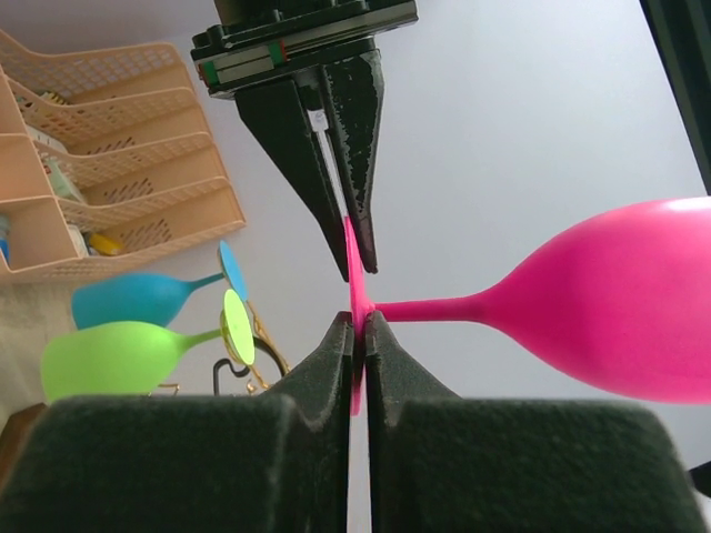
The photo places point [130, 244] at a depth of 80.3 centimeters.
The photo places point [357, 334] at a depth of 12.3 centimeters.
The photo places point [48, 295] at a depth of 60.6 centimeters.
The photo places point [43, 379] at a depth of 37.2 centimeters.
